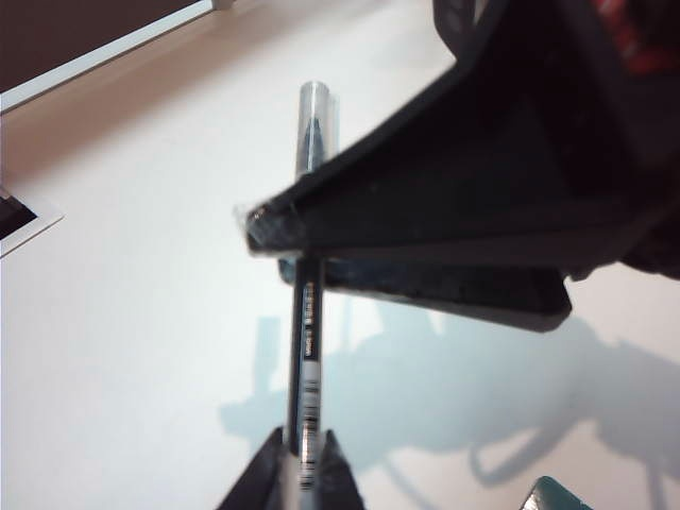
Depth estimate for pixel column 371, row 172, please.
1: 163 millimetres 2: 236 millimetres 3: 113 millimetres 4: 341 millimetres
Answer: 3
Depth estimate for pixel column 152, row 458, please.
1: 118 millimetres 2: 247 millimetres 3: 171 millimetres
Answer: 2
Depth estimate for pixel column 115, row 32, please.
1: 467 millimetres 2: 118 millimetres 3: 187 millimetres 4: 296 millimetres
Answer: 1
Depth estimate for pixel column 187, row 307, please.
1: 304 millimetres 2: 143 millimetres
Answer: 1
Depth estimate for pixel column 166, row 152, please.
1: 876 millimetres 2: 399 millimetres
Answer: 2
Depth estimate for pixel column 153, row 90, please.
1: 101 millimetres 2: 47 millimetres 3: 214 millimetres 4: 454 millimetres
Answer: 4
